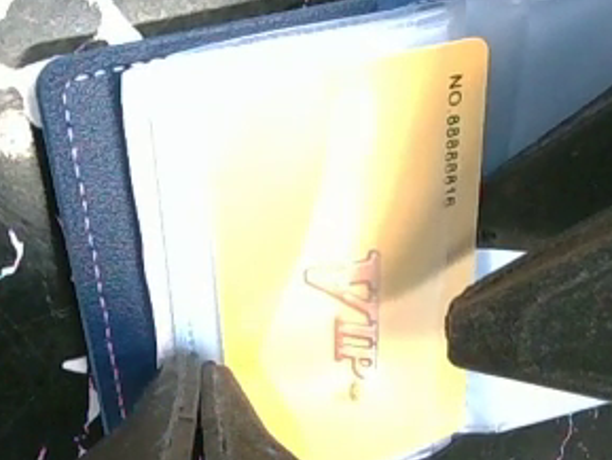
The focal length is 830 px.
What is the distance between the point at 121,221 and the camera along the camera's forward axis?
13.4 cm

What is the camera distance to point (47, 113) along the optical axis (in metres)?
0.123

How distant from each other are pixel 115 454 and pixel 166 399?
0.022 meters

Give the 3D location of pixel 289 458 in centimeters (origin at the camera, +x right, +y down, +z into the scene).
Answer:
(-0.2, 2.6, 9.5)

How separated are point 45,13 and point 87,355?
0.058 meters

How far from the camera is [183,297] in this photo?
14.2 cm

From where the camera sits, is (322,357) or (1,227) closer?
(1,227)

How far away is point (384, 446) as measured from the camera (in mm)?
176

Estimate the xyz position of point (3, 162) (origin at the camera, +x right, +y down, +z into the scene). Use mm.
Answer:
(-47, -11, 125)

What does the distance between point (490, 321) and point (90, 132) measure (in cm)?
7.0

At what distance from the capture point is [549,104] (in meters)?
0.169

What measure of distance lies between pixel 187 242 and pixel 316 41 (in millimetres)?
39

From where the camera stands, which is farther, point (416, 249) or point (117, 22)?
point (416, 249)

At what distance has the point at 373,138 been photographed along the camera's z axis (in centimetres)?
14.9

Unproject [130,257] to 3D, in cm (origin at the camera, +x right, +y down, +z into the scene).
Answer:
(-2.9, 0.5, 13.6)

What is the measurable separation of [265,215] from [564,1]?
7.0cm

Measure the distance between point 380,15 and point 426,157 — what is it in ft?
0.088

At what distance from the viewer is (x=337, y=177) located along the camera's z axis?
0.148 meters

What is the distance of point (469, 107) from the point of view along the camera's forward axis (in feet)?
0.511

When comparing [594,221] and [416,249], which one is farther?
[416,249]

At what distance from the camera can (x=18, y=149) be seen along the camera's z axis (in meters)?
0.125
